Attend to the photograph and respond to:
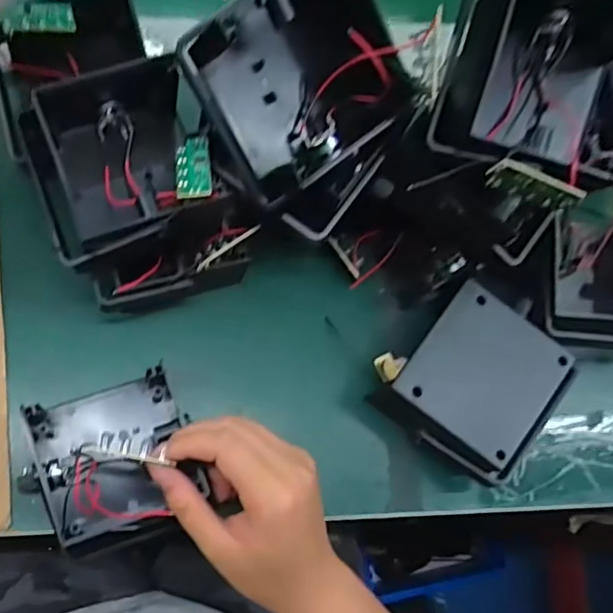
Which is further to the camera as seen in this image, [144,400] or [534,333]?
[534,333]

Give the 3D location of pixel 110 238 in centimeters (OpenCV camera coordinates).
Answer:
(-10.3, -3.4, 29.7)

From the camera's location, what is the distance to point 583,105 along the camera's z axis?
0.385m

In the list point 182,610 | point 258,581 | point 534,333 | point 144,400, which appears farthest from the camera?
point 182,610

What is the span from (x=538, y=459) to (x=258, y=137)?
0.878 feet

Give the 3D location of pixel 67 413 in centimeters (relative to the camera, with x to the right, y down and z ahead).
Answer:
(-14.5, 6.5, 32.6)

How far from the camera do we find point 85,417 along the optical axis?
1.074 ft

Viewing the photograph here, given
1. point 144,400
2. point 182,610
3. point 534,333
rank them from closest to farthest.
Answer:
point 144,400 → point 534,333 → point 182,610

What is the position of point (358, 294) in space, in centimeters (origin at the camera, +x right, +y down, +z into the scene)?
(2.9, -0.3, 40.5)

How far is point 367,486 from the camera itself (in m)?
0.369

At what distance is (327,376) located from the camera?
381 mm

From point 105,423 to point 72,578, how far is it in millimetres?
217

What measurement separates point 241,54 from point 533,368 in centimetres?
24.3

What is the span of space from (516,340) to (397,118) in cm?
14.5

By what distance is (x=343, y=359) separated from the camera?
15.22 inches

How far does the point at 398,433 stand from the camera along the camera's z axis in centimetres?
37.9

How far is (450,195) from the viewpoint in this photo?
35.4cm

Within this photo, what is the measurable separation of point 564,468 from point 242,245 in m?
0.253

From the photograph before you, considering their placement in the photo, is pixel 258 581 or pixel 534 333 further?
pixel 534 333

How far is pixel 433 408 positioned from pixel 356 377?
54 millimetres

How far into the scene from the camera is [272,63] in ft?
1.152

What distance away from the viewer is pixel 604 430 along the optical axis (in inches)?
16.71

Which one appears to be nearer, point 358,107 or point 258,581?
point 258,581
